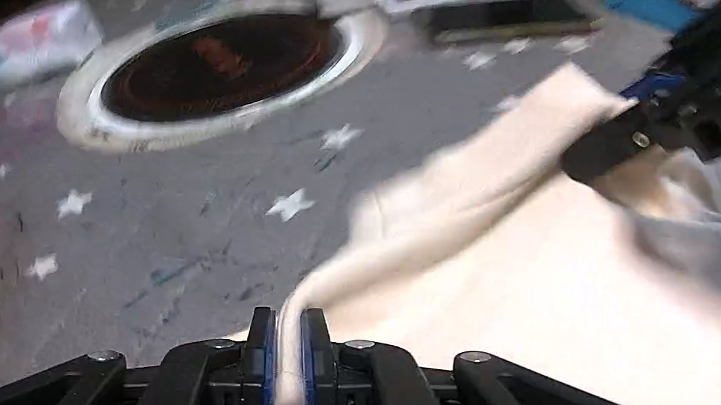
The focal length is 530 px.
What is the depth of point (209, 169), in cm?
33.4
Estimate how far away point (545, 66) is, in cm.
36.4
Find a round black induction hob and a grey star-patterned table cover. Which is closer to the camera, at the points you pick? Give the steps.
Round black induction hob: at (231, 64), depth ≈ 46.9 cm
Grey star-patterned table cover: at (31, 251), depth ≈ 30.1 cm
Compare the depths: 30.1 < 46.9
Answer: grey star-patterned table cover
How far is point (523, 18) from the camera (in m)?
0.42
